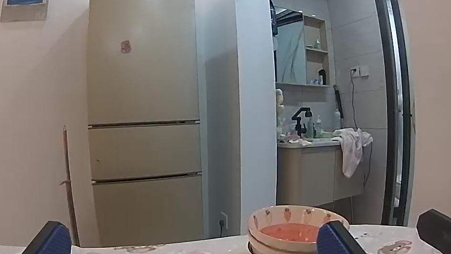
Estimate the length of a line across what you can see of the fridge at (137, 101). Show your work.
Actual size ≈ 50.9 cm
Opposite edges: (87, 104), (198, 99)
Apparent size = sqrt((198 - 87)^2 + (104 - 99)^2) = 111 px
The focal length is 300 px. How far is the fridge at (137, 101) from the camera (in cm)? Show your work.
Depth = focal length * actual size / apparent size = 300 * 50.9 / 111 = 137.6 cm
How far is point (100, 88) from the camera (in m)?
1.24
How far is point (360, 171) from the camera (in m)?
1.89
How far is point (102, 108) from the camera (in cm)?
125.2
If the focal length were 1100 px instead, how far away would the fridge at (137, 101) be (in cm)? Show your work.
Depth = focal length * actual size / apparent size = 1100 * 50.9 / 111 = 504.4 cm
